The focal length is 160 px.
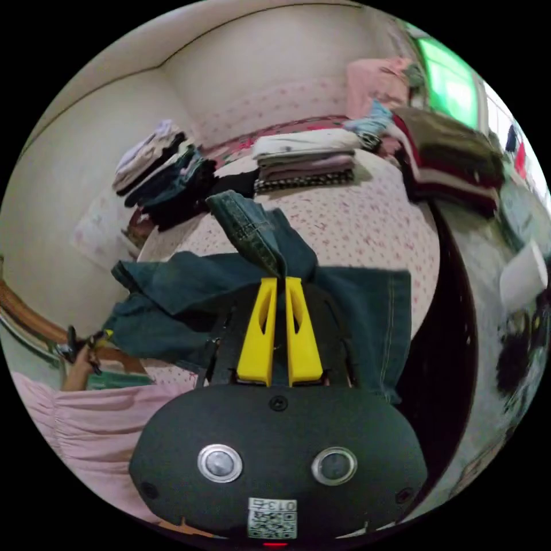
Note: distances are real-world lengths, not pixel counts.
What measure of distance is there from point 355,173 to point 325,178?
0.147 metres

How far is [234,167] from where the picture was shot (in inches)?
35.02

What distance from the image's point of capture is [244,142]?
161.4 cm

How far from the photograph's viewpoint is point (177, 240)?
2.138 ft

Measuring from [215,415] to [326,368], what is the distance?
0.047 meters

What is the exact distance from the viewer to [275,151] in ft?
1.514

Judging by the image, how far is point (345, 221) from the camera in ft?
1.353

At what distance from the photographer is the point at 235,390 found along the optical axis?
0.048 metres

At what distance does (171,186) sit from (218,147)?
226.6 cm

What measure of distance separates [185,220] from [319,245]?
27.24 inches

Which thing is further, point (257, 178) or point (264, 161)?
point (257, 178)

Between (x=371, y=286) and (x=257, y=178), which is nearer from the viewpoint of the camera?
(x=371, y=286)

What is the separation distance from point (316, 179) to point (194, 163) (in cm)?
58.7

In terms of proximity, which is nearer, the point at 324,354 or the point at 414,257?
the point at 324,354

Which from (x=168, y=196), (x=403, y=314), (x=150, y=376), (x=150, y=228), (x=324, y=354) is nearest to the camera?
(x=324, y=354)

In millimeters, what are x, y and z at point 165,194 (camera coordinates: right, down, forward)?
(-519, -394, 584)

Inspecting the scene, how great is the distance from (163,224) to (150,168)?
1.069 ft

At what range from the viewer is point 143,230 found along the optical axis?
146.9 centimetres

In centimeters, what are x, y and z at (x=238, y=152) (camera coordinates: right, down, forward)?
(-40.7, -134.0, 137.1)

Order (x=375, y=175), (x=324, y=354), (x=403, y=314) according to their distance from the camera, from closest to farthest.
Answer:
(x=324, y=354) → (x=403, y=314) → (x=375, y=175)

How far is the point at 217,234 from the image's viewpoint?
56.0 centimetres

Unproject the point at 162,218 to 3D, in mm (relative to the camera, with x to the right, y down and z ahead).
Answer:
(-599, -317, 685)

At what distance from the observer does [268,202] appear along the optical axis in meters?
0.557
